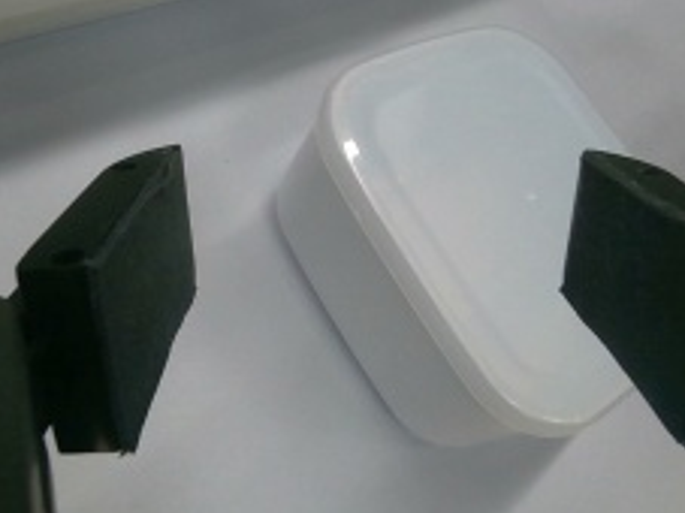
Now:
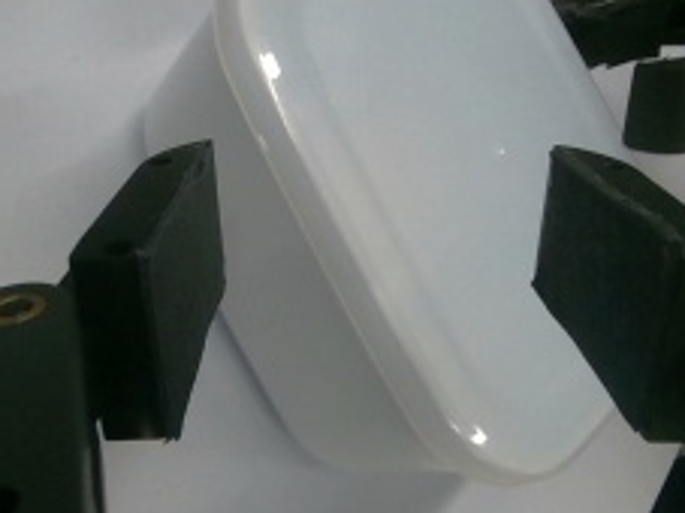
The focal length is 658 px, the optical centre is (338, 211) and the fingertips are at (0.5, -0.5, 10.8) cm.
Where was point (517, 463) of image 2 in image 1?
[562, 417]
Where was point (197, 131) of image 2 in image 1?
[311, 203]
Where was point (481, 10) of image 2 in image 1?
[517, 95]
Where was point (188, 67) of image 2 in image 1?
[304, 158]
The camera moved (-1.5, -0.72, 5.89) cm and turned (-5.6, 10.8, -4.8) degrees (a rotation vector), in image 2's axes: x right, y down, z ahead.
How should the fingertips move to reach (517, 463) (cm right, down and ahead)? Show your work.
Match in image 1: (562, 417)
Lens distortion: small
Without the rotation = (562, 417) rotated by (5.6, -10.8, 4.8) degrees = (413, 353)
Parallax in y = 353 − 463 = -110 px
Pixels from centre = 353 − 211 = 142 px
Depth = (focal length × move down − pixels from centre × move ahead) ÷ parallax = (658 × (-0.72) − 142 × 5.89) ÷ (-110) = (-473.76 − 836.38) ÷ (-110) = -1310.14 ÷ (-110) = 11.9 cm
Right of the camera = (x − centre x) × depth ÷ focal length = (517 − 338) × 11.9 ÷ 658 = 3.2 cm
Down from the camera = (y − centre y) × depth ÷ focal length = (463 − 211) × 11.9 ÷ 658 = 4.6 cm
Offset = (right, down, depth) − fingertips = (3.2, 4.6, 11.9) − (0.5, -0.5, 10.8) = (2.7, 5.1, 1.1) cm
Would the fingertips close on that exact spot? no
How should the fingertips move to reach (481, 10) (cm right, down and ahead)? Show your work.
Match in image 1: (517, 95)
Lens distortion: small
Without the rotation = (517, 95) rotated by (5.6, -10.8, 4.8) degrees = (403, 43)
Parallax in x = 403 − 481 = -78 px
Pixels from centre = 403 − 338 = 65 px
Depth = (focal length × move right − pixels from centre × move ahead) ÷ parallax = (658 × (-1.5) − 65 × 5.89) ÷ (-78) = (-987 − 382.85) ÷ (-78) = -1369.85 ÷ (-78) = 17.6 cm
Right of the camera = (x − centre x) × depth ÷ focal length = (481 − 338) × 17.6 ÷ 658 = 3.8 cm
Down from the camera = (y − centre y) × depth ÷ focal length = (10 − 211) × 17.6 ÷ 658 = -5.4 cm
Offset = (right, down, depth) − fingertips = (3.8, -5.4, 17.6) − (0.5, -0.5, 10.8) = (3.3, -4.9, 6.8) cm
Would the fingertips close on that exact spot? no
